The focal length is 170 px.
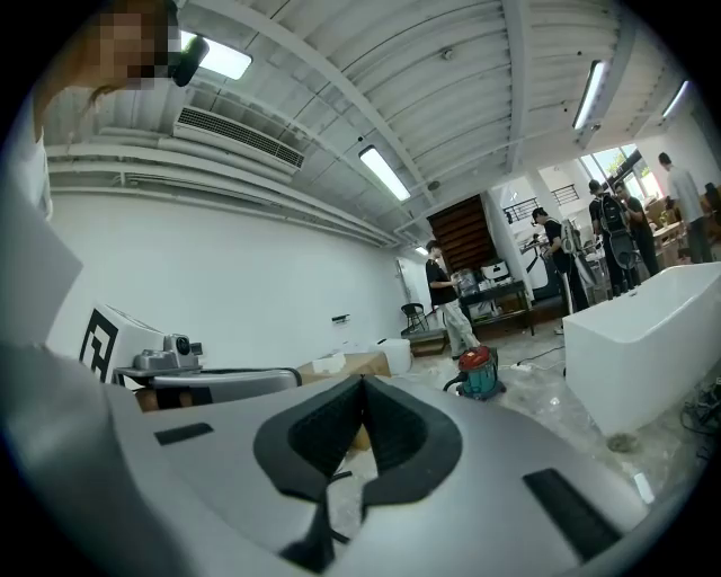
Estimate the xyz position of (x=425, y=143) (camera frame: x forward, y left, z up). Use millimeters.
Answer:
(1749, -821, 1931)

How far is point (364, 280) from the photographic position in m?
3.344

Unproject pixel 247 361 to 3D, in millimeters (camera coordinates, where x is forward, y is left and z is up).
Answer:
(1360, 1086, -664)

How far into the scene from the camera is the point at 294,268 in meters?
2.124

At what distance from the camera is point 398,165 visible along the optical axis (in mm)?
2083

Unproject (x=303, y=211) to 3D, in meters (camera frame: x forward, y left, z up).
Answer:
(2.104, 0.794, 1.069)

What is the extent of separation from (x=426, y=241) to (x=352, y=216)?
3.313 m

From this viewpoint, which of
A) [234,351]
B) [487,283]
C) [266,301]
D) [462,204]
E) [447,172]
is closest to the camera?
[234,351]

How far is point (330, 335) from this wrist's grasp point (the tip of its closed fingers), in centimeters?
226.8

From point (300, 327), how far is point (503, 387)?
86.90 inches

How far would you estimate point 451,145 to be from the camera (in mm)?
1803

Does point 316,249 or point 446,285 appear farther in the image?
point 316,249

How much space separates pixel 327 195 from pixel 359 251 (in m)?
1.398

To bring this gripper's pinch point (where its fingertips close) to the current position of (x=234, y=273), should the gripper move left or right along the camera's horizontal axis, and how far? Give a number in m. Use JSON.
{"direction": "left", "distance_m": 1.299}

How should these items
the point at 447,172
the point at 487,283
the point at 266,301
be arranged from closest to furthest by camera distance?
the point at 266,301 → the point at 447,172 → the point at 487,283

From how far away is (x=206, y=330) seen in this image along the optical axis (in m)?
1.155

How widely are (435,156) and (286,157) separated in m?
2.027

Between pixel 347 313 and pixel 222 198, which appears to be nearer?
pixel 222 198

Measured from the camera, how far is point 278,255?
1.985m

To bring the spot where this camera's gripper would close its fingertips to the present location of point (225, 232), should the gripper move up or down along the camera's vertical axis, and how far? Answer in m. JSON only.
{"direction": "up", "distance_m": 0.681}

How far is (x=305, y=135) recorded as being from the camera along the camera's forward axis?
135.5cm

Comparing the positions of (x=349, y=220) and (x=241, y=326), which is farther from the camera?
(x=349, y=220)

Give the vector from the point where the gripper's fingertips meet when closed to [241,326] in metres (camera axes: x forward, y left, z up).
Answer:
(1.316, 1.156, -0.289)

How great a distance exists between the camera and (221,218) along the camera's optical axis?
1.477 metres

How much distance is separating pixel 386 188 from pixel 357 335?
2.391m

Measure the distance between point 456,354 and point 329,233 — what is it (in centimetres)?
288.5

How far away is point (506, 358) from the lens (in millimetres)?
1680
